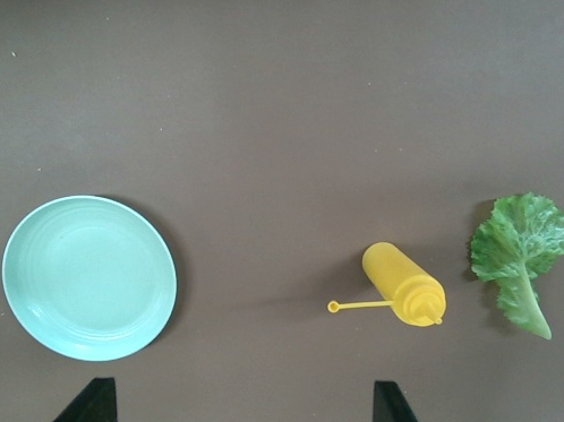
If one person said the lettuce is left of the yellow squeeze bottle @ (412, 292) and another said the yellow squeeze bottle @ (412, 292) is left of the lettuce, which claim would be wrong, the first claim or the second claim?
the first claim
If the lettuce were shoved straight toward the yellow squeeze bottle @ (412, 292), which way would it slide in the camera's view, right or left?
left
